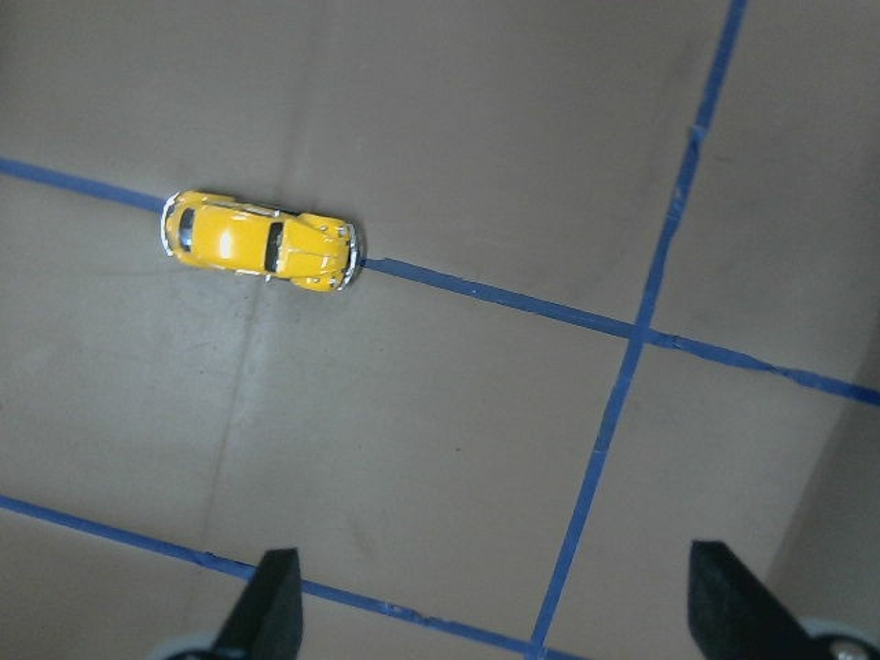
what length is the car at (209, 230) 129 mm
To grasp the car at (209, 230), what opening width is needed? 46 mm
